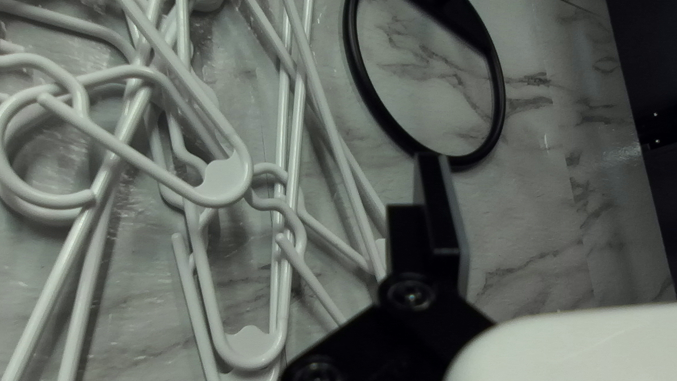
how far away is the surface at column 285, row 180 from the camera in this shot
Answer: 33 centimetres
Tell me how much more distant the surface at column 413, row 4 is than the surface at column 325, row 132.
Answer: 9 centimetres
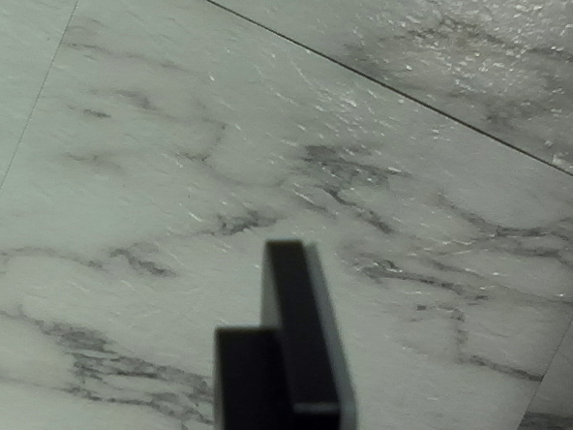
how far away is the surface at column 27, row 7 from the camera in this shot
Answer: 49 centimetres
